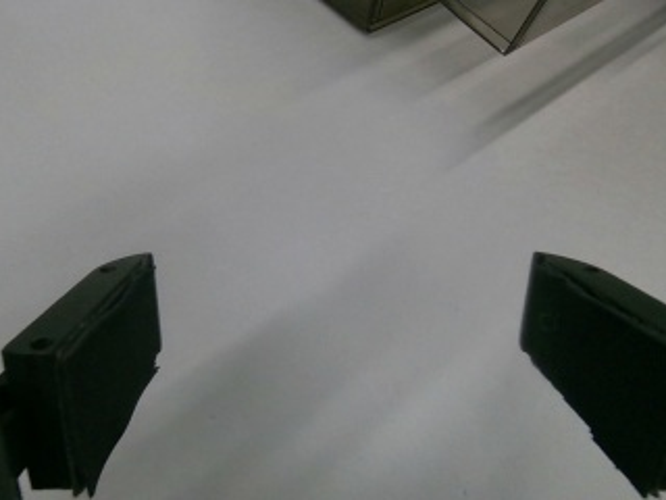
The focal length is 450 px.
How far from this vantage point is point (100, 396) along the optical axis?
0.221 feet

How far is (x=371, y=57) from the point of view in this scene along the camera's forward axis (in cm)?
21.8

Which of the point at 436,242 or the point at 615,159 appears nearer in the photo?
the point at 436,242

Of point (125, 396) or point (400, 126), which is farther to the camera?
point (400, 126)

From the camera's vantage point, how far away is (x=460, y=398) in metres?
0.14

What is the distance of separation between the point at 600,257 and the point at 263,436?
138mm

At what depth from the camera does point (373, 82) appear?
209 mm

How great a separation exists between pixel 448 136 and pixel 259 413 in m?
0.14

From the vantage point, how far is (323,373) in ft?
0.45

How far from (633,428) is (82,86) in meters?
0.21

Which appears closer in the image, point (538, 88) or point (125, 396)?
point (125, 396)

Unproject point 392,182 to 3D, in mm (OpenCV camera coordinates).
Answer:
(23, -26, 180)

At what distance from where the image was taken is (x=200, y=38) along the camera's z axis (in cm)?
20.9

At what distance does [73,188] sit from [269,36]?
119mm

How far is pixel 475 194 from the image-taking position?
183 mm

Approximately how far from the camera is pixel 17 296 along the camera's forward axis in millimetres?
134

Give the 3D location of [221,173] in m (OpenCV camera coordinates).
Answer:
(-0.043, -0.029, 0.170)

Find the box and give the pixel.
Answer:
(475, 17)
